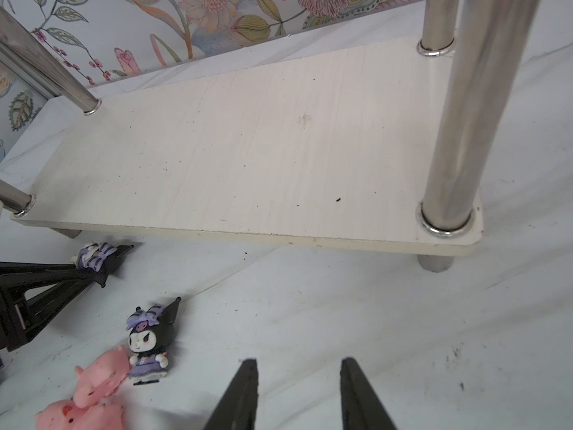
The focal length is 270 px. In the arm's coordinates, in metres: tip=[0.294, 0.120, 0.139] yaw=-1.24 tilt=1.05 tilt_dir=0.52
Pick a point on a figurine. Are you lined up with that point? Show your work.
Figurine: pixel (151, 324)
Spot straight below the gripper: (347, 383)
Offset right in the image ≈ -0.163 m
Offset up in the image ≈ 0.044 m
Image right, in the arm's axes = (cos(yaw), sin(yaw)) = (cos(-1.24), sin(-1.24)) = (0.325, -0.946)
Image up, in the arm's axes = (-sin(yaw), cos(yaw)) = (0.946, 0.325)
Move = offset right * image right + offset up * image up = -0.163 * (0.325, -0.946) + 0.044 * (0.946, 0.325) = (-0.011, 0.168) m
New position = tip + move = (0.294, 0.120) + (-0.011, 0.168) = (0.283, 0.288) m
Distance to move = sqrt((-0.011)^2 + 0.168^2) = 0.168 m
Lined up (within 0.02 m)? 0.168 >= 0.02, so no
